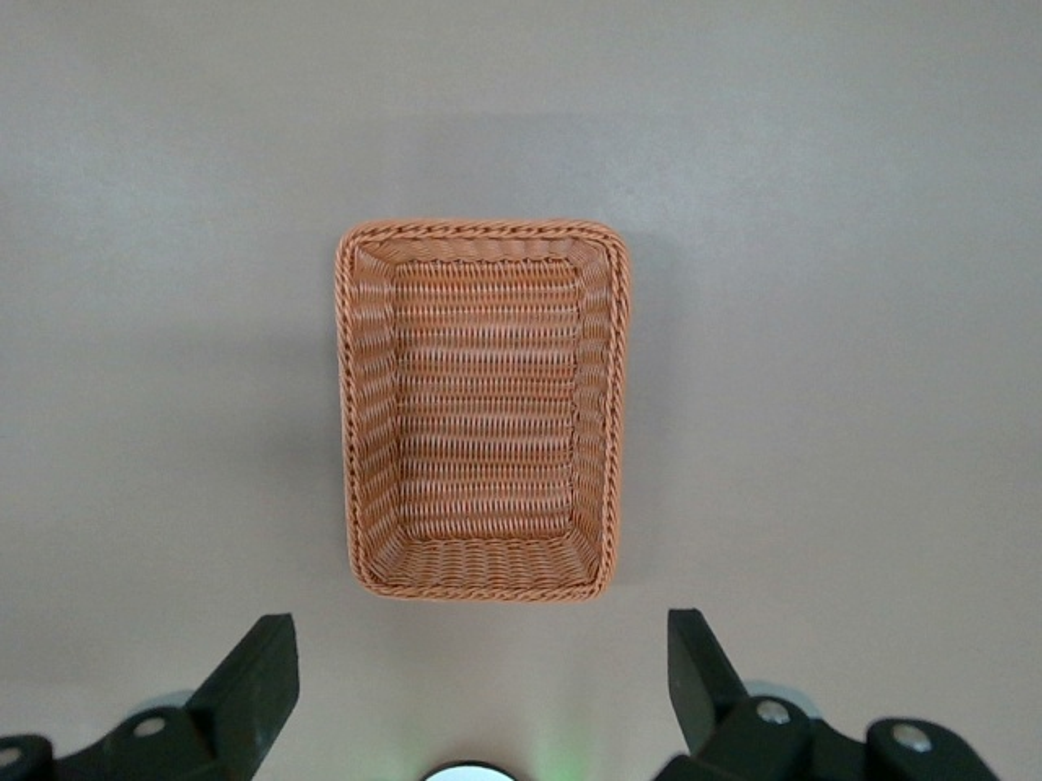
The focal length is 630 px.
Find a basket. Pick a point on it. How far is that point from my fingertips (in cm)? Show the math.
Where the fingertips would meet: pixel (483, 622), depth ≈ 16.4 cm
Basket: pixel (482, 407), depth ≈ 60.2 cm
Ahead = object depth − fingertip depth = 60.2 − 16.4 = 43.8 cm
Right of the fingertips ≈ -3.0 cm
Down from the fingertips ≈ -4.6 cm
Distance = √(ahead² + right² + down²) = √(43.8² + (-3.0)² + (-4.6)²) = 44.1 cm
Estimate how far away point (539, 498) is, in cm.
62.0
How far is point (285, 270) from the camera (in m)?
0.585
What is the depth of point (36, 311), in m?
0.602
